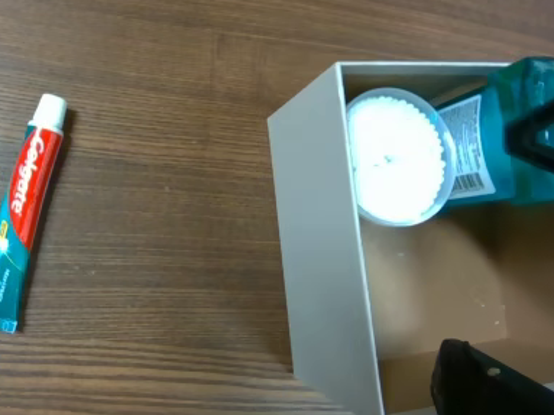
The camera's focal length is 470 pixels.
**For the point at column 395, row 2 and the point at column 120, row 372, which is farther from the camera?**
point at column 395, row 2

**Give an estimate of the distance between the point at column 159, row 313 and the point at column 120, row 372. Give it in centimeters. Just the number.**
4.3

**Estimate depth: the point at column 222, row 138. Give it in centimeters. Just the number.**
32.7

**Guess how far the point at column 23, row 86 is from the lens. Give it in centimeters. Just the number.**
28.1

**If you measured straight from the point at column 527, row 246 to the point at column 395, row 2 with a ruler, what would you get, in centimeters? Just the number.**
21.5

